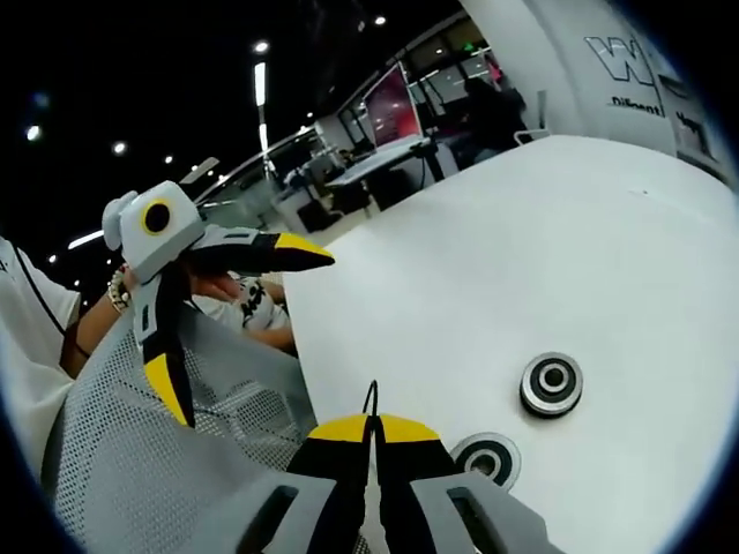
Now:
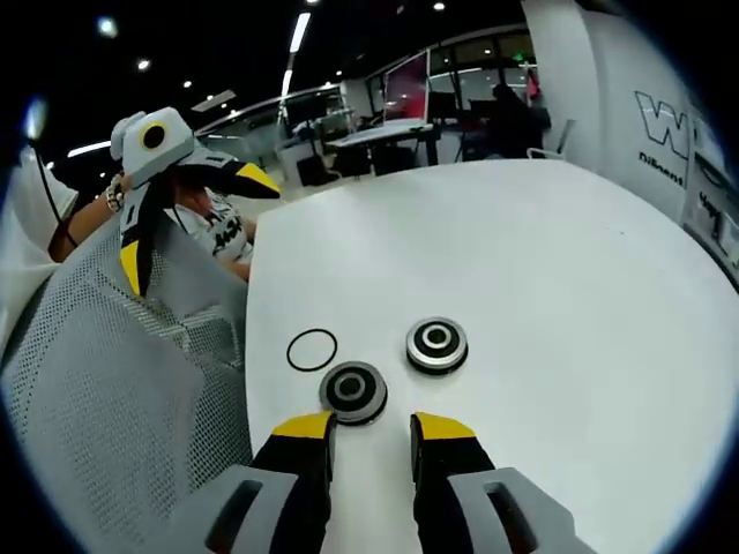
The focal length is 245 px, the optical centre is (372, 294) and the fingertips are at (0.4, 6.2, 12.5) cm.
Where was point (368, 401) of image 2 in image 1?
[507, 475]
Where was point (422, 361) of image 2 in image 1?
[544, 409]
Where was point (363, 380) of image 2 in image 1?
[495, 454]
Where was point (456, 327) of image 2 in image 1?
[566, 359]
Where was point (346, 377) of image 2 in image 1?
[478, 455]
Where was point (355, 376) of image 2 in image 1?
[486, 452]
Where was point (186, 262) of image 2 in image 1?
[220, 350]
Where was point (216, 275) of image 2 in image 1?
[258, 357]
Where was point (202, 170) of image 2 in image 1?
[225, 250]
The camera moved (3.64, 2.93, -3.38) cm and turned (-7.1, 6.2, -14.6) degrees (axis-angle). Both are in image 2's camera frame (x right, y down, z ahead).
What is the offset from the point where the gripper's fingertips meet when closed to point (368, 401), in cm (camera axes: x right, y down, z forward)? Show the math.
Same point in image 1: (507, 475)
Lens distortion: too large to triangulate
Depth by eye ≈ 13.5 cm
Right of the camera ≈ -0.2 cm
Down from the camera ≈ 6.3 cm
From the fingertips = (right, down, depth) - fingertips = (-0.2, 6.3, 13.5) - (0.4, 6.2, 12.5) = (-0.6, 0.1, 1.0) cm
If I closed now, would that point be between the fingertips? maybe
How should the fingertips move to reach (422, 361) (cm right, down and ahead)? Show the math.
Same point in image 1: (544, 409)
Lens distortion: too large to triangulate
Depth by eye ≈ 15.1 cm
Right of the camera ≈ 3.2 cm
Down from the camera ≈ 4.3 cm
From the fingertips = (right, down, depth) - fingertips = (3.2, 4.3, 15.1) - (0.4, 6.2, 12.5) = (2.8, -1.9, 2.6) cm
If I closed now, would that point be between the fingertips? no
